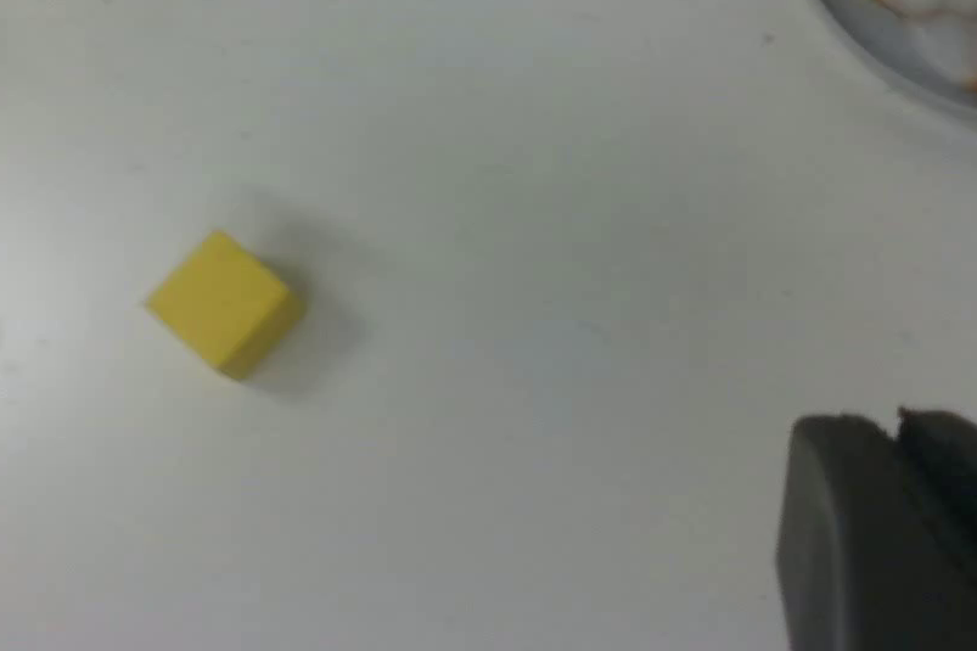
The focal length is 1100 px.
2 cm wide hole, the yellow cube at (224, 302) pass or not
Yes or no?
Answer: no
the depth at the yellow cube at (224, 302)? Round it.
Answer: around 36 cm
